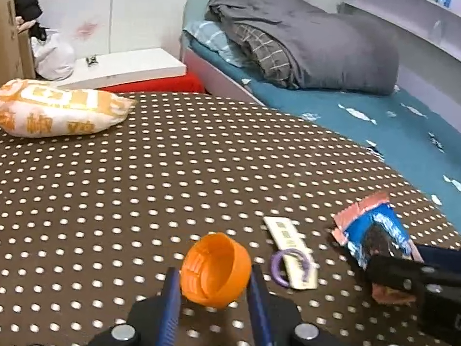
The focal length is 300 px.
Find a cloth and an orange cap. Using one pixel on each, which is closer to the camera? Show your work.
Cloth: pixel (343, 52), depth ≈ 104.4 cm
Orange cap: pixel (215, 274), depth ≈ 11.6 cm
Depths: 11.6 < 104.4
Answer: orange cap
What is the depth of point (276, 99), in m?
0.982
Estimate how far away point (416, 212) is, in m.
0.227
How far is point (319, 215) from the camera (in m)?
0.207
